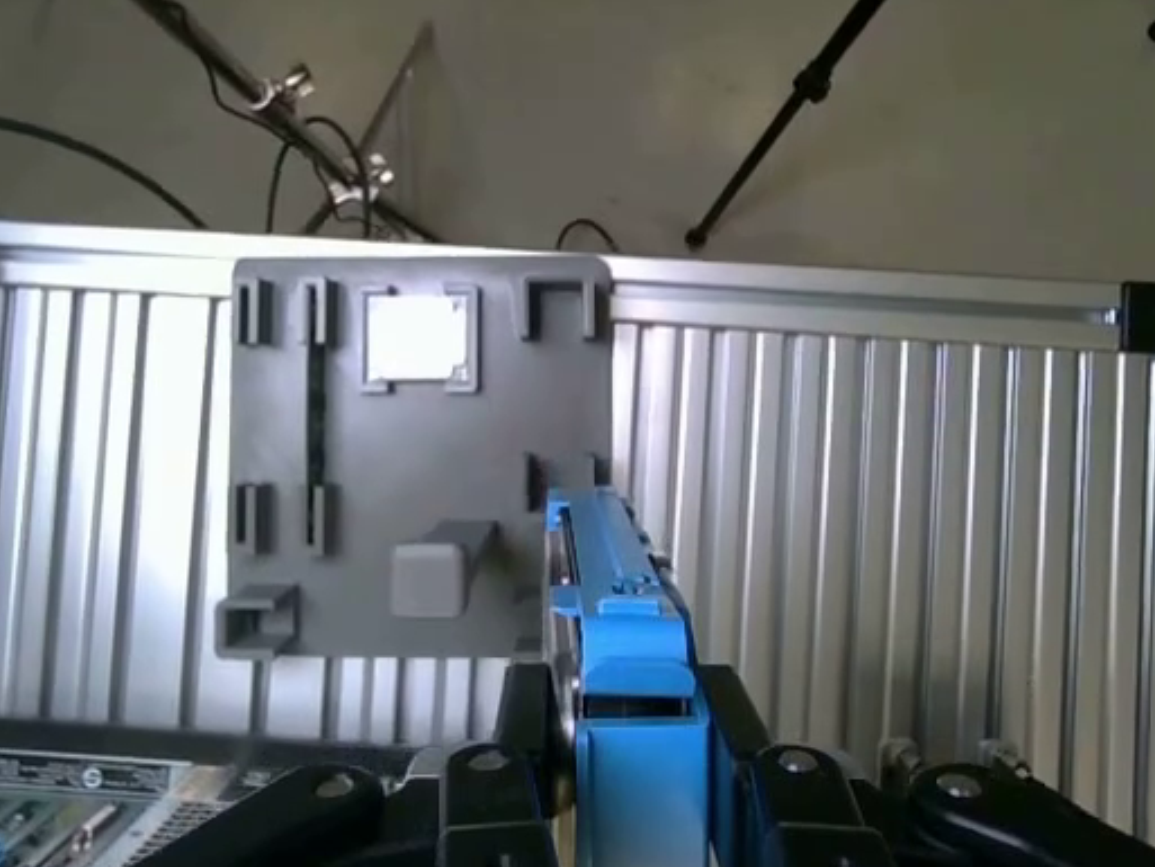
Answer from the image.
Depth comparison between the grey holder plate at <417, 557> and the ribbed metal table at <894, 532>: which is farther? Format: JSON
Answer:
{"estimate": "ribbed metal table"}
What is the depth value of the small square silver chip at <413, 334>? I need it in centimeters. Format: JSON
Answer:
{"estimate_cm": 47.0}
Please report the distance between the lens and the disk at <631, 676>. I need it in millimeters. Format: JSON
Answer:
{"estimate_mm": 118}
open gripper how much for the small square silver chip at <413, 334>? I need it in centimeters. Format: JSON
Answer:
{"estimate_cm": 5.5}
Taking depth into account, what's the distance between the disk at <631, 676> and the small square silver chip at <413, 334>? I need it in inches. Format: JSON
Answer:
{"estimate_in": 14.4}
